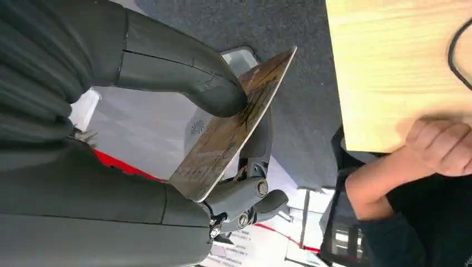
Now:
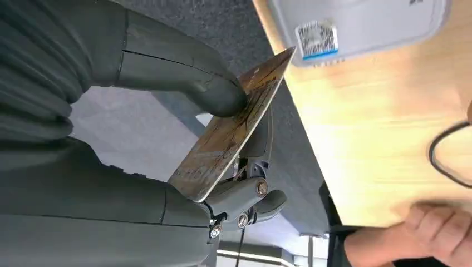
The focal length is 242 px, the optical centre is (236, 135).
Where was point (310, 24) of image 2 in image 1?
out of view
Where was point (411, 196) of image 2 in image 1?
[417, 110]
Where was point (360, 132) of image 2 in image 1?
[383, 23]
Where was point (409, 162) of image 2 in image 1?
[425, 63]
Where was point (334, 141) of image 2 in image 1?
[355, 36]
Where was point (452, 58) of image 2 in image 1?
out of view
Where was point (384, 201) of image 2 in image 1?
[391, 117]
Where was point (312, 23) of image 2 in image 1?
out of view
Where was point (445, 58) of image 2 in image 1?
out of view
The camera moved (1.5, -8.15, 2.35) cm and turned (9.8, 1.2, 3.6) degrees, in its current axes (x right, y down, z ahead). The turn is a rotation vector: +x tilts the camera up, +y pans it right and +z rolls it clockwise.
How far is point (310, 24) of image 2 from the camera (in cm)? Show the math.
Same point in image 1: out of view, so can't triangulate
Estimated depth ≈ 13.7 cm
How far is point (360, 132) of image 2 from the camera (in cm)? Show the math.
Same point in image 1: (383, 23)
Lens distortion: small
With the camera's turn undone = (383, 23) rotated by (-9.8, -1.2, -3.6) degrees = (362, 63)
Shift in y = 63 − 132 = -69 px
Pixels from centre = 63 − 135 = -72 px
Depth = (focal length × move down − pixels from centre × move ahead) ÷ shift = (242 × (-8.15) − (-72) × 2.35) ÷ (-69) = (-1972.3 − (-169.2)) ÷ (-69) = -1803.1 ÷ (-69) = 26.1 cm
